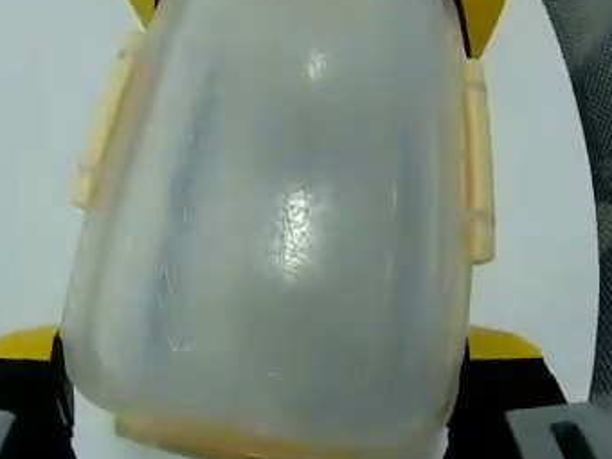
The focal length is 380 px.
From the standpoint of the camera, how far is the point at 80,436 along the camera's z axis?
0.145 m

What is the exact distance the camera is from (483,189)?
96mm

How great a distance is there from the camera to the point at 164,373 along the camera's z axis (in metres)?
0.087

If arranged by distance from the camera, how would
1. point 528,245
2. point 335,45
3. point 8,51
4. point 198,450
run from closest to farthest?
point 198,450, point 335,45, point 528,245, point 8,51

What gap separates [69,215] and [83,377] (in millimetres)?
112

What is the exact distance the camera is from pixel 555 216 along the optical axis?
0.167 meters

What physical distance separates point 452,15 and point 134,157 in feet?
0.379

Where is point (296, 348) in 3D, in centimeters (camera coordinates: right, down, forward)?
(-0.2, 2.9, 9.0)

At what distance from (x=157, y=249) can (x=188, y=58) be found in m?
0.059

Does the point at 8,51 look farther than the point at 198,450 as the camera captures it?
Yes

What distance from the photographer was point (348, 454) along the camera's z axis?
8.3 centimetres

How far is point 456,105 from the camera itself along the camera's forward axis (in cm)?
10.2

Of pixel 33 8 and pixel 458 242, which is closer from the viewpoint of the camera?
pixel 458 242

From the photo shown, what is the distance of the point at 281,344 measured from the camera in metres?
0.090

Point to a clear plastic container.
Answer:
[279,204]

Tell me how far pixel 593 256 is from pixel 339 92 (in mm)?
167

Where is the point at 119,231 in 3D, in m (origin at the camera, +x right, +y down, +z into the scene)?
(-0.050, 0.002, 0.094)

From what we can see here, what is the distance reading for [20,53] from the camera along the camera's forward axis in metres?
0.188
